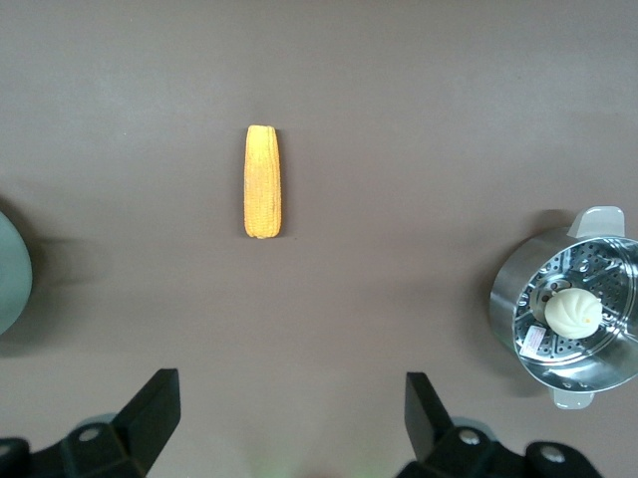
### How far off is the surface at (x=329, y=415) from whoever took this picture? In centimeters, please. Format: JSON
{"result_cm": 65.1}

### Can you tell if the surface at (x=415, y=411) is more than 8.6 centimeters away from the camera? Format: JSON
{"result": true}

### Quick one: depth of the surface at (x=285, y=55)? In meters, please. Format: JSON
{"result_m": 0.523}

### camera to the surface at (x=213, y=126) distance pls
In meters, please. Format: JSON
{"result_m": 0.541}

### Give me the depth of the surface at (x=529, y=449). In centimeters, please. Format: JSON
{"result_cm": 10.0}

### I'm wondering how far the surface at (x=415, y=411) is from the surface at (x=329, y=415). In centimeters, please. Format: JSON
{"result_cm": 57.1}

